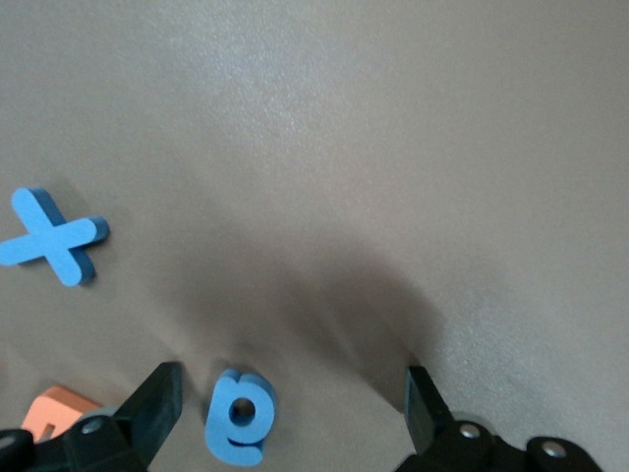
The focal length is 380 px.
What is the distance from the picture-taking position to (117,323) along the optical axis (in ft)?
0.472

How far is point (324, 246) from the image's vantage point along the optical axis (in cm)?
13.9

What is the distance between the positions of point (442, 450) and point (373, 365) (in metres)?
0.051

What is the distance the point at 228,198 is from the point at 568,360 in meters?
0.142

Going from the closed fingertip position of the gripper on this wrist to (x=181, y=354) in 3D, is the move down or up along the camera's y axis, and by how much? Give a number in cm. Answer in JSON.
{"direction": "up", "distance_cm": 1.8}

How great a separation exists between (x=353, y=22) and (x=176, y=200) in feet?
0.288

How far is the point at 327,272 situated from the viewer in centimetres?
14.1

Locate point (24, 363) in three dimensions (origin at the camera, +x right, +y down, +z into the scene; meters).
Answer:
(-0.114, 0.048, 0.146)

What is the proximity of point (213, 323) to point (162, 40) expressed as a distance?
0.102 metres

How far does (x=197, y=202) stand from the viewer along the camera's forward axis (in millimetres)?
138

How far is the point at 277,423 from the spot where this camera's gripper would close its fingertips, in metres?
0.019

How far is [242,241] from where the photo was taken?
0.458 feet

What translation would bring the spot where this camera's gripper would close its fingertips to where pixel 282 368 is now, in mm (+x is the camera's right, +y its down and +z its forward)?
(-3, -13, -19)

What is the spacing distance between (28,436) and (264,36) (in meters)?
0.138

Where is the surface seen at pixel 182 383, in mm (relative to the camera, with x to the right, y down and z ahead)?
(-52, 56, 147)

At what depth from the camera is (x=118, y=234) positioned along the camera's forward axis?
0.459 ft

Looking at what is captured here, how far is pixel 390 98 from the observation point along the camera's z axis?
0.436 feet

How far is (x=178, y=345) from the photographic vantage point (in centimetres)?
14.5

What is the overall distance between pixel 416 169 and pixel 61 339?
14.8 cm

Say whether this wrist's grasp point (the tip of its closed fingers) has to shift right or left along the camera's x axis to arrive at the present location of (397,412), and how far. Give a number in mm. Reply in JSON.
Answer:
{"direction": "right", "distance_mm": 41}

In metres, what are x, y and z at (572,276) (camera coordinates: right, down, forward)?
(0.095, 0.014, 0.140)

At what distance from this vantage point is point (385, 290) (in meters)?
0.141
